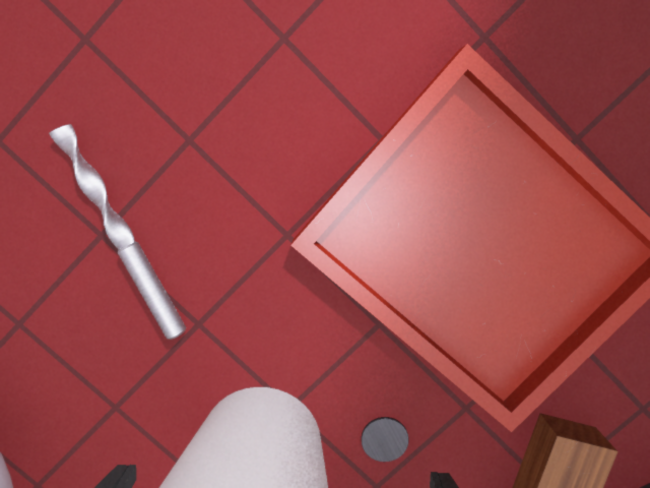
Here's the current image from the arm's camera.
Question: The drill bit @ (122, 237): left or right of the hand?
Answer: Left

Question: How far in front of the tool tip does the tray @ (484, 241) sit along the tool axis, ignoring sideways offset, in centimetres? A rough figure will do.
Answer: Roughly 7 cm

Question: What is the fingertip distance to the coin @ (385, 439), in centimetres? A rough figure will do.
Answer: Roughly 9 cm

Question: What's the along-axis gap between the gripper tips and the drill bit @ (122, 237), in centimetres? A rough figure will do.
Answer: Roughly 7 cm

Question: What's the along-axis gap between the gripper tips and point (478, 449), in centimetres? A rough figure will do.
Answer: Roughly 7 cm

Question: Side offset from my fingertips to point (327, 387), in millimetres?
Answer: 13 mm to the right

